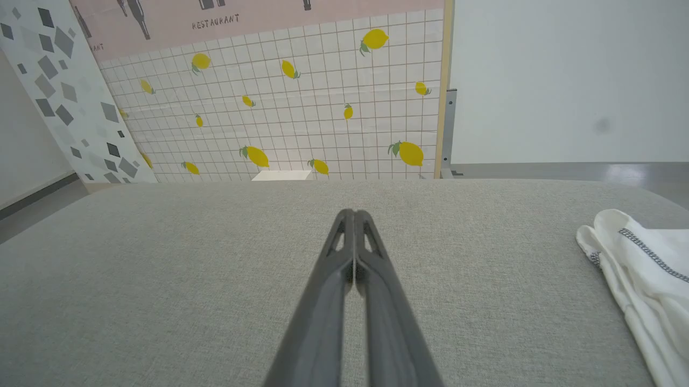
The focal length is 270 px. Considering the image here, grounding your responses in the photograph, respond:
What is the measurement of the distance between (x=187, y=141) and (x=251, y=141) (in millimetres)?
302

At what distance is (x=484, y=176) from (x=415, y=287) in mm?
1003

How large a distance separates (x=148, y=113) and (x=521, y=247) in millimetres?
1325

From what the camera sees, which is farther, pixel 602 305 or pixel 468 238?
pixel 468 238

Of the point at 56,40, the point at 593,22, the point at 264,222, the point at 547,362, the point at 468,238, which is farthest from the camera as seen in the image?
the point at 56,40

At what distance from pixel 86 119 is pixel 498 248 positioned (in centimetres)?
163.1

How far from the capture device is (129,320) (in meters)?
0.239

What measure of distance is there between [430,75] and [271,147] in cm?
61.7

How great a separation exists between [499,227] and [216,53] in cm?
98.1

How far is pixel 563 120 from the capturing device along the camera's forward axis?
91.3 cm

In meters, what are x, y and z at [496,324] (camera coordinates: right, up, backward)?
(0.114, -0.099, -0.198)

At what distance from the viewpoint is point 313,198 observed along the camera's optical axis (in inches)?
15.89

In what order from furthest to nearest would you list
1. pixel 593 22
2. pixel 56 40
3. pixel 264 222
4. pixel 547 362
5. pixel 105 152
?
pixel 105 152 → pixel 56 40 → pixel 593 22 → pixel 264 222 → pixel 547 362

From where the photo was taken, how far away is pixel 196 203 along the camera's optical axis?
16.86 inches

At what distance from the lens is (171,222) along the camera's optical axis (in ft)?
1.264

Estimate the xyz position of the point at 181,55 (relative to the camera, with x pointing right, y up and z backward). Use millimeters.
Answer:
(-569, 481, -903)

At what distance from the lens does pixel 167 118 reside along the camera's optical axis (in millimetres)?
1058

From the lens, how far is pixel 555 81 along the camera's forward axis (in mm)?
858

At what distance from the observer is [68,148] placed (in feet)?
4.194

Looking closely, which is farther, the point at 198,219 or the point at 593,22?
the point at 593,22

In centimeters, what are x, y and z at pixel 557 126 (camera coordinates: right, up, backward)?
(75.9, 24.1, -92.7)

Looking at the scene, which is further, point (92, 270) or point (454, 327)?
point (92, 270)

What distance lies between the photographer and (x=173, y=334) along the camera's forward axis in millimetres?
222
